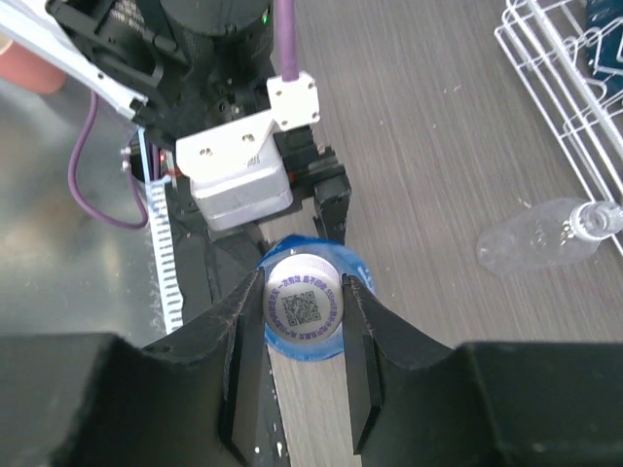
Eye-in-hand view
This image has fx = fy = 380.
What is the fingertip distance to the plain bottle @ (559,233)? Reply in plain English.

Around 10.9 inches, I'd say.

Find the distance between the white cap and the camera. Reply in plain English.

It's about 5.1 inches away.

